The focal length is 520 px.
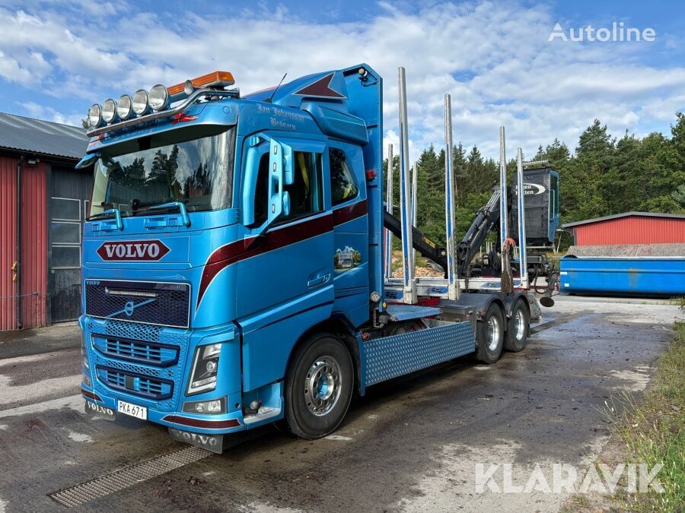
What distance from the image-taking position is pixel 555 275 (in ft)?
38.1

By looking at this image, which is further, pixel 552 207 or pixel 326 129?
pixel 552 207

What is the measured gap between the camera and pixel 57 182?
512 inches

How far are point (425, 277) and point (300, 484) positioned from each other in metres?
5.29

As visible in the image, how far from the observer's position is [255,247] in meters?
4.30

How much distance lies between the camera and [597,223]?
33125 millimetres

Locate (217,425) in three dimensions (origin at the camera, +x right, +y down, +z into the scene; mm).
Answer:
(-982, 1325, 4062)

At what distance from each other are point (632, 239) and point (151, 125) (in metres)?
33.2

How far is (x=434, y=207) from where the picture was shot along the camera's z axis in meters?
35.2

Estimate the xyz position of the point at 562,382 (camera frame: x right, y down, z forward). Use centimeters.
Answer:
(318, 182, 748)

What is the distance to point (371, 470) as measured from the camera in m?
4.39

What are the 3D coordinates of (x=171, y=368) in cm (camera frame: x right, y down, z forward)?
(-139, 91, 420)

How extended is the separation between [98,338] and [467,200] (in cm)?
4947

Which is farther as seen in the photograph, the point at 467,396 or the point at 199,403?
the point at 467,396

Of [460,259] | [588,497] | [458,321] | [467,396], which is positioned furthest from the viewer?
[460,259]

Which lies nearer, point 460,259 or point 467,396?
point 467,396

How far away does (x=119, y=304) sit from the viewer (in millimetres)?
4621

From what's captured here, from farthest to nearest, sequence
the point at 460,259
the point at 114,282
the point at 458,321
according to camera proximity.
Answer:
the point at 460,259 → the point at 458,321 → the point at 114,282

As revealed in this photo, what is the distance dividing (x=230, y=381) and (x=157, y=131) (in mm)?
2246

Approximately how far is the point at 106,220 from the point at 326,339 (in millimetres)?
2347

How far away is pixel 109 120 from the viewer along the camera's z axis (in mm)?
4895

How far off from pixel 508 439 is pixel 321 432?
1.85m

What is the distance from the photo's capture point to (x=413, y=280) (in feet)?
22.4
